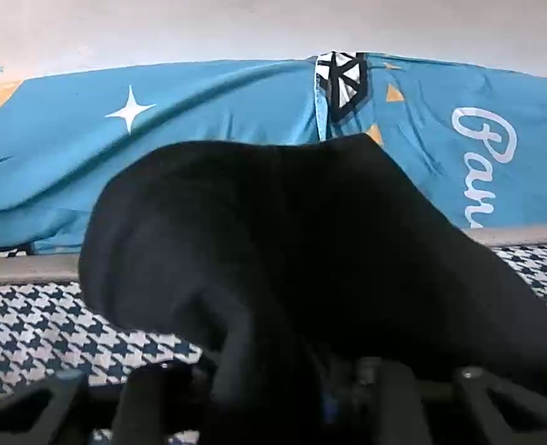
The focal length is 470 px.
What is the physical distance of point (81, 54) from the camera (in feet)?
1.53

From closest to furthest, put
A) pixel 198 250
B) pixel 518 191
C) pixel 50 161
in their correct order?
pixel 198 250 → pixel 50 161 → pixel 518 191

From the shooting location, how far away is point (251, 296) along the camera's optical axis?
0.10 m

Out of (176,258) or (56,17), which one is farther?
(56,17)

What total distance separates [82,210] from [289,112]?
0.22 metres

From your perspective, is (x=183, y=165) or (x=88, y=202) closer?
(x=183, y=165)

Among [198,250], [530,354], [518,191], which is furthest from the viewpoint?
[518,191]

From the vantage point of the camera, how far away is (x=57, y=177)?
0.42 m

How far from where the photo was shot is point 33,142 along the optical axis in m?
0.41

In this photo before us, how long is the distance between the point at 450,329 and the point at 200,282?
0.09 m

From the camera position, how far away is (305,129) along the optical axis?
1.419ft

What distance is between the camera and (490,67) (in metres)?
0.53

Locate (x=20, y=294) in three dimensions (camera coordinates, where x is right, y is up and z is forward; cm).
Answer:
(-23.5, -6.6, 38.7)

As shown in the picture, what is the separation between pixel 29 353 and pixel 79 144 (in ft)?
0.66

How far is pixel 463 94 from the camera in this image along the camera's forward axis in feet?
1.48

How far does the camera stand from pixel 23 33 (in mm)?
444

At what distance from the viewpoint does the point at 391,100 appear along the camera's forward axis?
17.41 inches

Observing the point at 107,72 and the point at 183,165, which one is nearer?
the point at 183,165

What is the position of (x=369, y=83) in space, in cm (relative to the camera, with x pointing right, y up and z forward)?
(9.4, 13.7, 44.1)

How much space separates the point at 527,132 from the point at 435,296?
0.40 meters

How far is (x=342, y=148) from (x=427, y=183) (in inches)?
11.00

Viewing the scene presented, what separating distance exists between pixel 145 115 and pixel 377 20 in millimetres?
281

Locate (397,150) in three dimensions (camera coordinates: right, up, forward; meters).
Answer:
(0.122, 0.071, 0.448)
